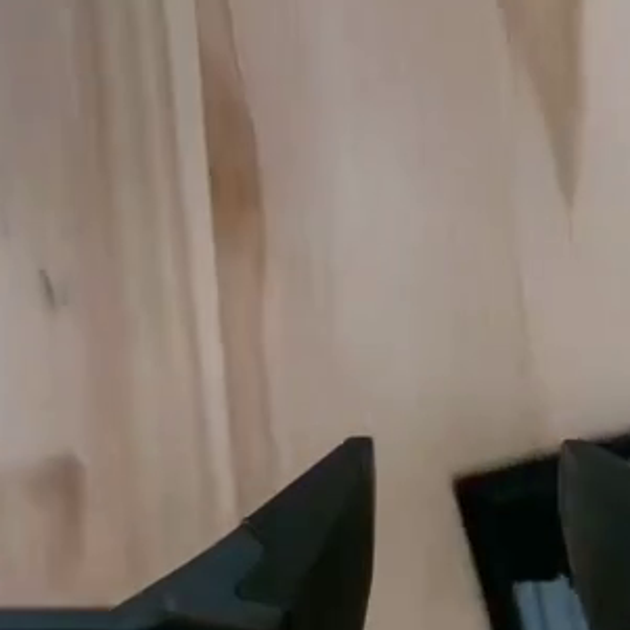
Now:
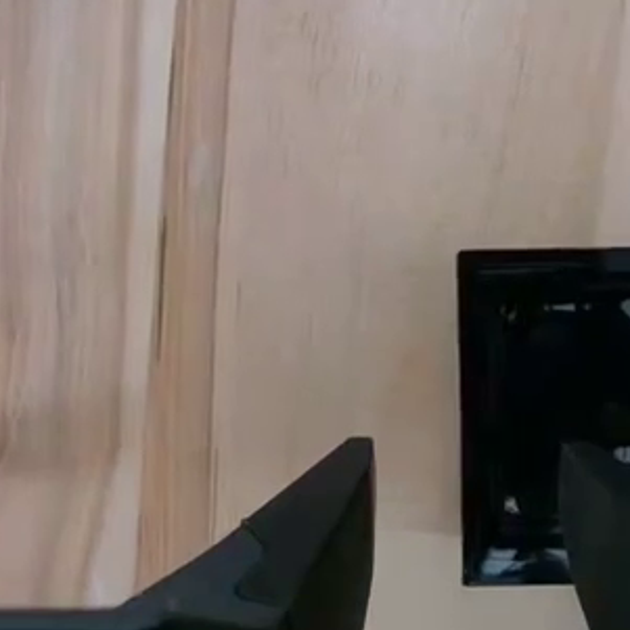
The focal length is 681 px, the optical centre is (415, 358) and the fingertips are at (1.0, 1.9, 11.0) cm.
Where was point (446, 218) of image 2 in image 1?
[435, 444]
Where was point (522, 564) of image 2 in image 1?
out of view
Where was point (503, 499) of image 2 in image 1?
out of view
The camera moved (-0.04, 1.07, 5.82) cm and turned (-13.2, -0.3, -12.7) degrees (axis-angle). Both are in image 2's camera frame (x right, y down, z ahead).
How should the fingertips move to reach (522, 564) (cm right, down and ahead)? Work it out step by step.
In image 1: out of view, so can't triangulate
Depth by eye ≈ 13.3 cm
Right of the camera = (x − centre x) × depth / focal length = (522 − 415) × 13.3 / 681 = 2.1 cm
Down from the camera = (y − centre y) × depth / focal length = (564 − 358) × 13.3 / 681 = 4.0 cm
Offset = (right, down, depth) − fingertips = (2.1, 4.0, 13.3) − (1.0, 1.9, 11.0) = (1.1, 2.1, 2.3) cm
Would the fingertips close on that exact spot? no
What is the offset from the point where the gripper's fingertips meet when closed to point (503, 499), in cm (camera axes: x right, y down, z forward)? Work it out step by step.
In image 1: out of view, so can't triangulate
Depth by eye ≈ 13.2 cm
Right of the camera = (x − centre x) × depth / focal length = (503 − 415) × 13.2 / 681 = 1.7 cm
Down from the camera = (y − centre y) × depth / focal length = (499 − 358) × 13.2 / 681 = 2.7 cm
Offset = (right, down, depth) − fingertips = (1.7, 2.7, 13.2) − (1.0, 1.9, 11.0) = (0.7, 0.8, 2.2) cm
Would the fingertips close on that exact spot? no
